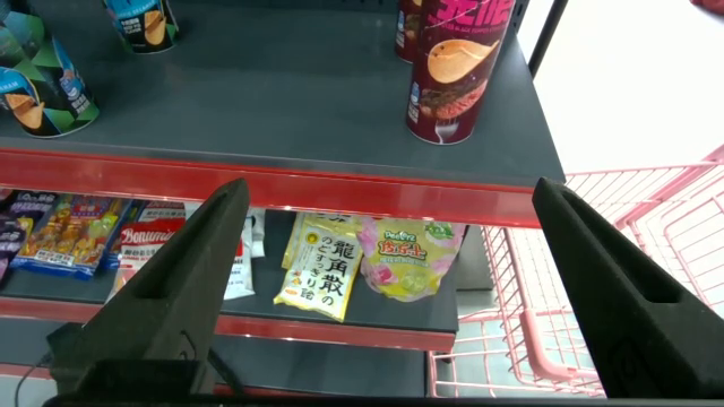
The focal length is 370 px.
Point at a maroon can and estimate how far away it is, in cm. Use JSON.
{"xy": [464, 27], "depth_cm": 25.8}
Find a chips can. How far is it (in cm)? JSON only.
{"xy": [144, 22], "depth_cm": 40.6}
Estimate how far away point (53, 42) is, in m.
0.313
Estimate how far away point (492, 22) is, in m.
0.252
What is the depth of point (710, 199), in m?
0.626
